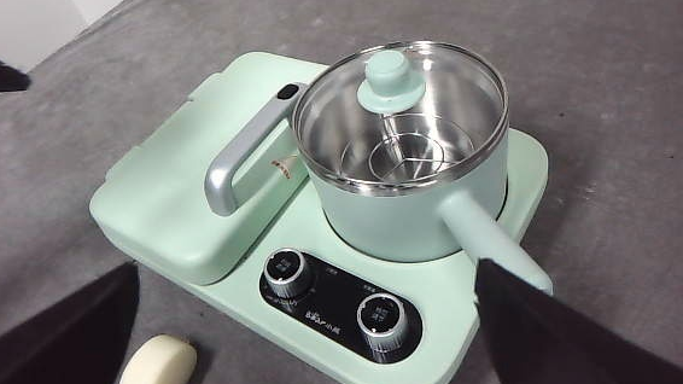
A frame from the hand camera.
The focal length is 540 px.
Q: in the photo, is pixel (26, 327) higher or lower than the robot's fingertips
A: Pixel (26, 327) is lower in the photo.
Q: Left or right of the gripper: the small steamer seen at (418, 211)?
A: Easy: right.
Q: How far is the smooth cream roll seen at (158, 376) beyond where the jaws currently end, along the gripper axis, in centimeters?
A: Roughly 22.1cm ahead of the tips.
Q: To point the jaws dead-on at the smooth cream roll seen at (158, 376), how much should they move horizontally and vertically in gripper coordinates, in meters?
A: It's 0.113m to the left and 0.241m down in the gripper's frame.
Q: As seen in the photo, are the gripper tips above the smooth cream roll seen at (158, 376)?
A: Yes.
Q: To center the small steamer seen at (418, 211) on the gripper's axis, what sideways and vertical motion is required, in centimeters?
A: The alignment correction needed for the small steamer seen at (418, 211) in the gripper's own frame is 7.5cm to the right and 10.1cm down.
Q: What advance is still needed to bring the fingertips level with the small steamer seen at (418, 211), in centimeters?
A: Roughly 22.2cm ahead of the tips.
